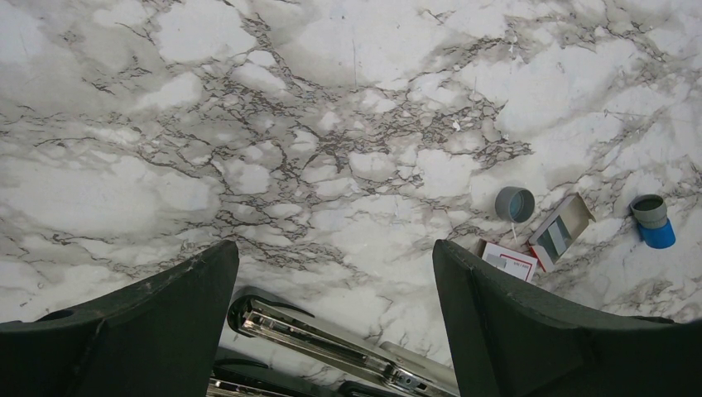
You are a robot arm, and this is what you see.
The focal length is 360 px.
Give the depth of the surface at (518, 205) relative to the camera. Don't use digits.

Thirty-two centimetres

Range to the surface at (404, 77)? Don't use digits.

Twenty-eight centimetres

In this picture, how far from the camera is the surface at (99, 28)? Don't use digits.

Twenty-one centimetres

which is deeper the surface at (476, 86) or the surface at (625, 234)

The surface at (625, 234)

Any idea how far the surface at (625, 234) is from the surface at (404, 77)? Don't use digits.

Thirty-three centimetres

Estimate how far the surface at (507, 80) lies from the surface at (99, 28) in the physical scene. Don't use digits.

Thirty centimetres

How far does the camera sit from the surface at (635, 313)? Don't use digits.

Forty-four centimetres

